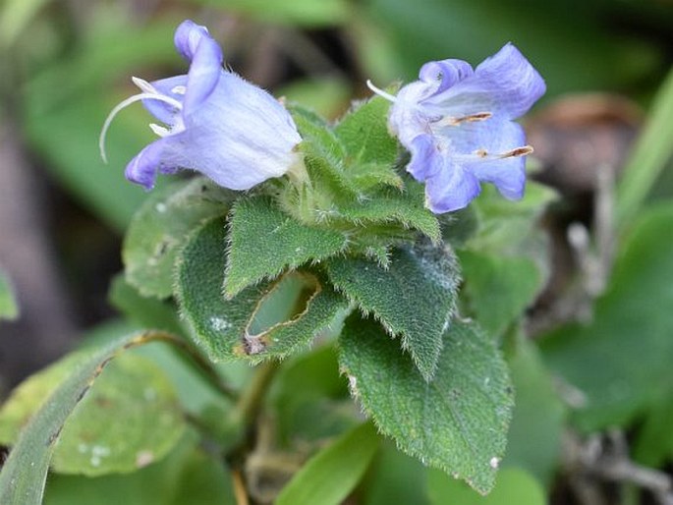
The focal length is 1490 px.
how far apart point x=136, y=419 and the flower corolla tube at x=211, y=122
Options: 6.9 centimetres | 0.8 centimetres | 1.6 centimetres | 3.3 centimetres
6.9 centimetres
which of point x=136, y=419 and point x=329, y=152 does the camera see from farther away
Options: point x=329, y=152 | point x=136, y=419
point x=136, y=419
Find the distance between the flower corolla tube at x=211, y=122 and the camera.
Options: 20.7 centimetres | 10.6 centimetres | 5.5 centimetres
20.7 centimetres
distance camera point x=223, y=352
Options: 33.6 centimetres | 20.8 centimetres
20.8 centimetres
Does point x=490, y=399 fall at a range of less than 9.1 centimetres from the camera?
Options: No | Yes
No
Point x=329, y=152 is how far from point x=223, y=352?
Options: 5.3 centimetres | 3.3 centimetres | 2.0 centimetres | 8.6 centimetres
3.3 centimetres
